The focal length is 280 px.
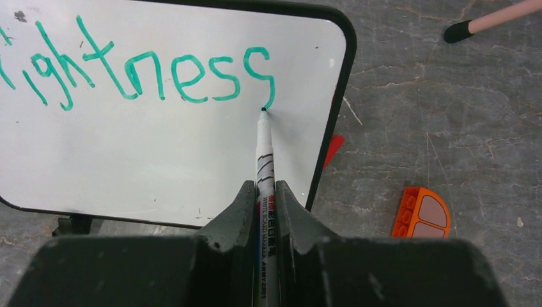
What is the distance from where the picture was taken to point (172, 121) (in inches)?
7.44

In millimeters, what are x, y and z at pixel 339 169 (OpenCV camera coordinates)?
(76, 16, 303)

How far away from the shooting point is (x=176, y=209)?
10.10 inches

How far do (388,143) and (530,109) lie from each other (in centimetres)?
16.9

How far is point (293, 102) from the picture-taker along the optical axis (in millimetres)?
172

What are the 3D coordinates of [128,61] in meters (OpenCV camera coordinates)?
(-0.083, -0.055, 0.162)

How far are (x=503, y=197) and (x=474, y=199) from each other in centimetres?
3.3

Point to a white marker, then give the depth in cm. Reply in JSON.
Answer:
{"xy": [264, 160], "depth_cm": 14.6}

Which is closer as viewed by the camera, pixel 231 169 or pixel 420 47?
pixel 231 169

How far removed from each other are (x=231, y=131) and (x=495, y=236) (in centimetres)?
30.8

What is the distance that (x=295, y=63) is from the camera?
0.156 meters

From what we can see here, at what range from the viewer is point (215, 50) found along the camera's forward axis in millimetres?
154

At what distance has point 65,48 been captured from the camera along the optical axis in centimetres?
15.9

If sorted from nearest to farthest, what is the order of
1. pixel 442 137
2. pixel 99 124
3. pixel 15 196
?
pixel 99 124 → pixel 15 196 → pixel 442 137

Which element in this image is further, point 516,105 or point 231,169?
point 516,105

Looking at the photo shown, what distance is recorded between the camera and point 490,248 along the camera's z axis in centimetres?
29.3

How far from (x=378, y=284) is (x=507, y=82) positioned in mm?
401

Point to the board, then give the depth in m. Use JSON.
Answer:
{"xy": [160, 153], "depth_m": 0.210}

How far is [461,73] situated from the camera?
1.040ft
